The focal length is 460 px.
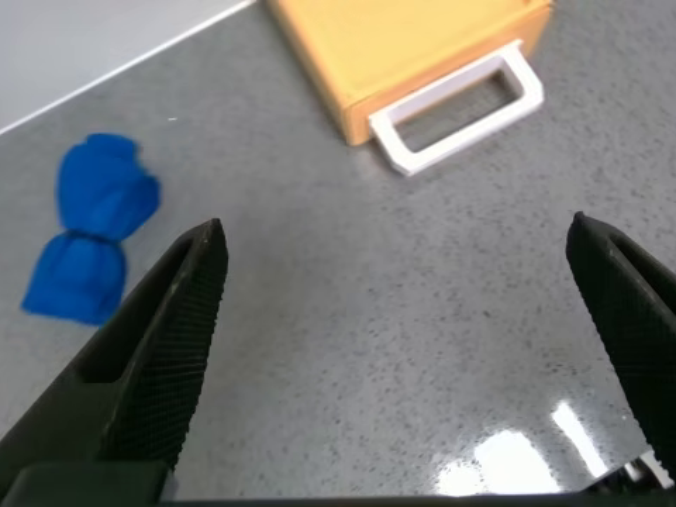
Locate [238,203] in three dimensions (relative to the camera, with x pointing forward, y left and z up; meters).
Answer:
(0.445, 0.095, 0.048)

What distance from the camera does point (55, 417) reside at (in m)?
0.069

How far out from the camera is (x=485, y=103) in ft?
1.414

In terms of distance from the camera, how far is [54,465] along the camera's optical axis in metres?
0.061

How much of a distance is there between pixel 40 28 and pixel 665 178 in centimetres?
57.7

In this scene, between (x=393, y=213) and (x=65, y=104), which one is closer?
(x=393, y=213)

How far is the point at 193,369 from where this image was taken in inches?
3.93

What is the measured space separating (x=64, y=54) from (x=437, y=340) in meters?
0.444

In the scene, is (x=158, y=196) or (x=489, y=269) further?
(x=158, y=196)

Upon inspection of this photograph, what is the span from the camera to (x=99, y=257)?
408mm

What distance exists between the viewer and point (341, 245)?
0.423 meters

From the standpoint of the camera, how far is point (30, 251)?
463mm

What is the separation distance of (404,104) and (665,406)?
350mm

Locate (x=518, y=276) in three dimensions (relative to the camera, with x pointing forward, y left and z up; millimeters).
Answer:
(395, -161, -21)

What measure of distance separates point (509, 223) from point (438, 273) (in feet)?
0.261

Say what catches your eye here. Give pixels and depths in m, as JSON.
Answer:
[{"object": "case", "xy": [403, 41], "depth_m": 0.371}]

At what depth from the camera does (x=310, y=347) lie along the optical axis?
40.7cm

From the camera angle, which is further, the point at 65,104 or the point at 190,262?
the point at 65,104
